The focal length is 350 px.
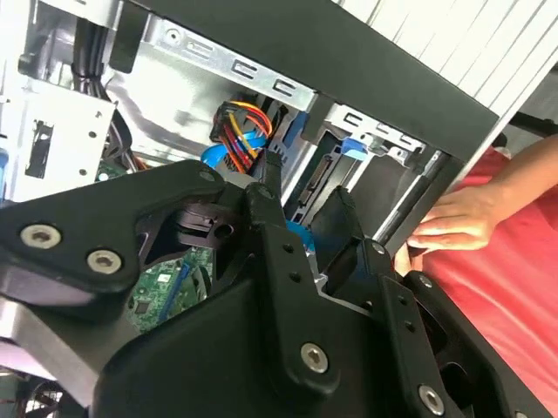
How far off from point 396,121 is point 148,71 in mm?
216

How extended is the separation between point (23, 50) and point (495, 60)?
489 millimetres

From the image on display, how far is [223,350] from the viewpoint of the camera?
0.211 feet

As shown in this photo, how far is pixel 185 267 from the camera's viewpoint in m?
0.40

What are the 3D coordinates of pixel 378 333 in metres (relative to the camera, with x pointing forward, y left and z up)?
(0.084, -0.025, -0.031)

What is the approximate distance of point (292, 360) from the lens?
6.0 cm

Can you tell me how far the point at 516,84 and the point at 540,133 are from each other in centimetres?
46.0

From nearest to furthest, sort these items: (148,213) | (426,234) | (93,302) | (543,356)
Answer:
(93,302) < (148,213) < (426,234) < (543,356)

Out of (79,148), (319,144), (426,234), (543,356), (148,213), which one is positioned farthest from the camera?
(543,356)

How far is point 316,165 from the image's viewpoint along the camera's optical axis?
9.05 inches

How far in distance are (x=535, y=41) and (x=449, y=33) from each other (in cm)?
14.3

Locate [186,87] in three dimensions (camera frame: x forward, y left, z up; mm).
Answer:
(316, 83, 110)

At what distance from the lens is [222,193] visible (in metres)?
0.12

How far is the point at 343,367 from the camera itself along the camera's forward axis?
0.07 meters

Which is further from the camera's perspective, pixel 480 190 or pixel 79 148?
pixel 480 190

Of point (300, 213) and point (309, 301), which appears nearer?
point (309, 301)

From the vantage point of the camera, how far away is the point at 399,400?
0.06 meters

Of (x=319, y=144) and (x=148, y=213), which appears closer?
(x=148, y=213)

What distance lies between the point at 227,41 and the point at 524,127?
95.9 centimetres

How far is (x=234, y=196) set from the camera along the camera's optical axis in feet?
0.39

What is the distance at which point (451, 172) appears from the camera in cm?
24.1

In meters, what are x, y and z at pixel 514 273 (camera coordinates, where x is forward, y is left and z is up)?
(0.632, -0.439, -0.123)

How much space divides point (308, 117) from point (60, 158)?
12.1cm
